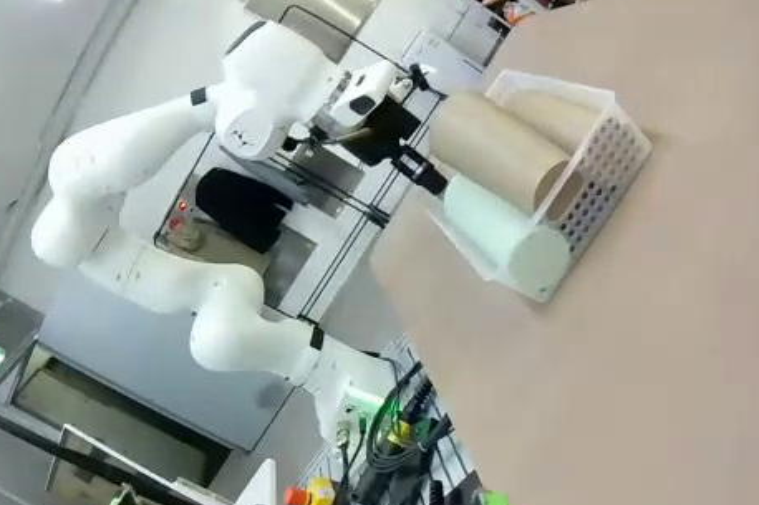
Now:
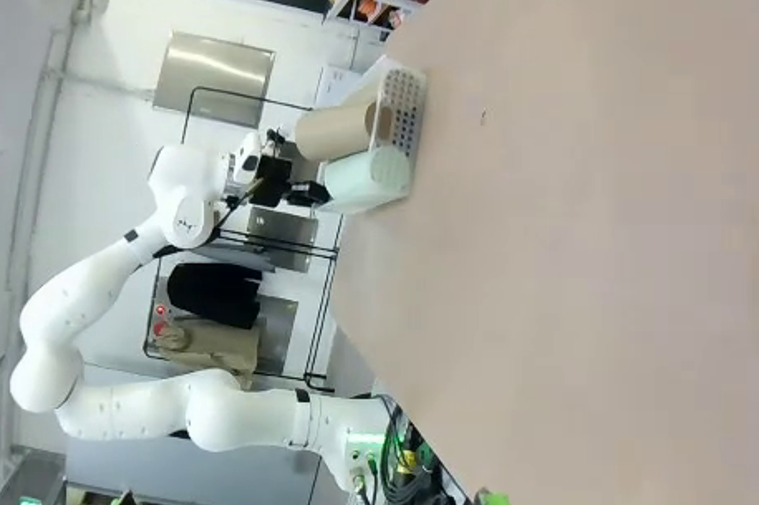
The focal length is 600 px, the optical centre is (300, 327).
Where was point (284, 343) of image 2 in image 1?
[288, 279]
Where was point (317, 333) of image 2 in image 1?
[324, 280]
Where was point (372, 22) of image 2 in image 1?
[486, 4]
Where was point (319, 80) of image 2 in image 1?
[413, 40]
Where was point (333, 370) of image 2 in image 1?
[328, 319]
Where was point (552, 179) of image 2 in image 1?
[676, 212]
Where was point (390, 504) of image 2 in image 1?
[369, 468]
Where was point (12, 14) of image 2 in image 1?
out of view
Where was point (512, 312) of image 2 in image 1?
[592, 323]
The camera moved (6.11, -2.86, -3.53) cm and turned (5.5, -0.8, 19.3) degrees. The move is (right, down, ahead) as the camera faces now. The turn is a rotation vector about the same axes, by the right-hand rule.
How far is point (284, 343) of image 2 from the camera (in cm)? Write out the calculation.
In image 1: (288, 279)
Lens distortion: small
With the camera's turn undone = (288, 279) rotated by (-5.5, 0.8, -19.3) degrees = (291, 341)
Disparity in x = 291 − 284 = 7 px, too small to triangulate
Estimated depth ≈ 447.3 cm
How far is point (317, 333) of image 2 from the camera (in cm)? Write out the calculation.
In image 1: (324, 280)
Lens distortion: small
With the camera's turn undone = (324, 280) rotated by (-5.5, 0.8, -19.3) degrees = (325, 330)
Disparity in x = 325 − 317 = 8 px, too small to triangulate
Estimated depth ≈ 447.4 cm
